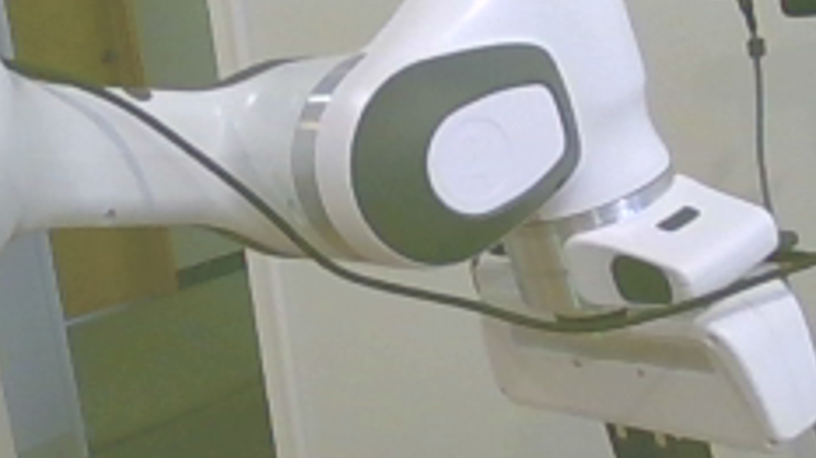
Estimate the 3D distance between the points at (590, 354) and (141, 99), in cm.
25.1
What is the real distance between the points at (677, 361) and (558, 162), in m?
0.120
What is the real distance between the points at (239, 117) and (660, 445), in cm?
26.2
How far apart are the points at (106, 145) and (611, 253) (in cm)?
22.6
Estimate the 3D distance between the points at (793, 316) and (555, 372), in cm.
14.4
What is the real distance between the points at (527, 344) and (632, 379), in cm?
7.4
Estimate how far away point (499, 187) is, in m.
0.568
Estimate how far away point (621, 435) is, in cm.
71.4
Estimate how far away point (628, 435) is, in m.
0.709
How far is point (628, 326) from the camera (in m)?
0.655
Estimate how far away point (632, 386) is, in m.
0.675
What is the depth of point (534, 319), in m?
0.717
